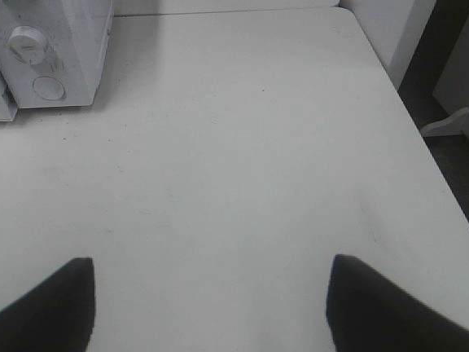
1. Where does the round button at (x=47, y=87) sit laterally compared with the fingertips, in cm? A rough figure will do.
Left: 19 cm.
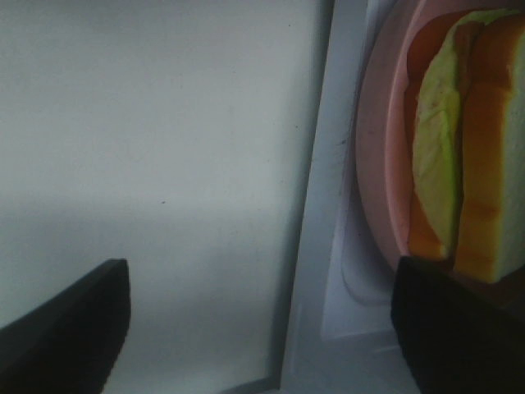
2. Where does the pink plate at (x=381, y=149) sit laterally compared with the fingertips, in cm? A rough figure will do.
Right: 6 cm.
